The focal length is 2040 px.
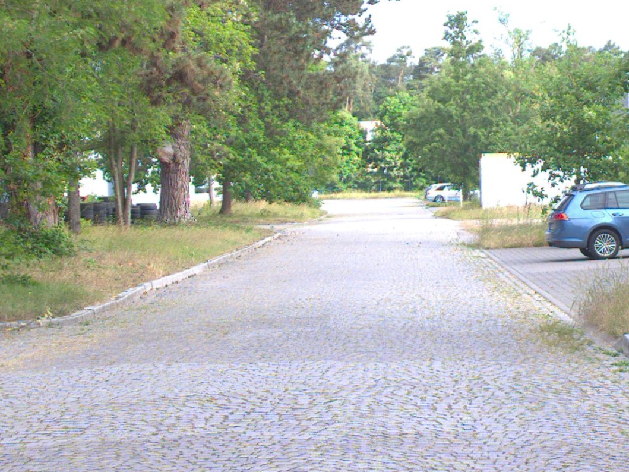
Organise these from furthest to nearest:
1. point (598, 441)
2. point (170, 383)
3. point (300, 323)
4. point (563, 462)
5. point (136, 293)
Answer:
point (136, 293), point (300, 323), point (170, 383), point (598, 441), point (563, 462)

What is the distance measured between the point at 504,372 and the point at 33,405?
4024 mm

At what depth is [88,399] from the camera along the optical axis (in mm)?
15051

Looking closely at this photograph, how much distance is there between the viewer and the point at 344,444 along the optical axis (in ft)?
39.9

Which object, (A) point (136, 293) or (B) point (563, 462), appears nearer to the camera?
(B) point (563, 462)

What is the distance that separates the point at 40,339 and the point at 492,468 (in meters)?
12.4

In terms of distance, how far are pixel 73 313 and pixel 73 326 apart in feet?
2.99

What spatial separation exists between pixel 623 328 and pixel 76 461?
397 inches

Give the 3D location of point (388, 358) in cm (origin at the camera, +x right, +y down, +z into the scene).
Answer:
(66, 108, 1796)

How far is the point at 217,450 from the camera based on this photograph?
1186 centimetres

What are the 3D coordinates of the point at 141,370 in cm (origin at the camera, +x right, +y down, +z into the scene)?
(-145, 112, 1716)

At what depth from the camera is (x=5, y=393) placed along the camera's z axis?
1587 cm

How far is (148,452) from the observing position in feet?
39.4

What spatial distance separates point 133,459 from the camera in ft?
38.3

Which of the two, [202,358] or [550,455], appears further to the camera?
[202,358]

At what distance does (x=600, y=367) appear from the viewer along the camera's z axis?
17153 millimetres

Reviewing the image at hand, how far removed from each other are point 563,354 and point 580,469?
291 inches

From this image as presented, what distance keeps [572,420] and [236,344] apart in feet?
23.3

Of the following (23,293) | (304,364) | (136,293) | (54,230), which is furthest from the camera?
(54,230)

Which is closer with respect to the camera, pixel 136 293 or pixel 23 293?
pixel 23 293

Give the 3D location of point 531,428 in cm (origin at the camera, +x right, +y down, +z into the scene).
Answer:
(138, 122, 1294)

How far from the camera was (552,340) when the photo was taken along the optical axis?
1999 centimetres

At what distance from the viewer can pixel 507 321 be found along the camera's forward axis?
23434 millimetres
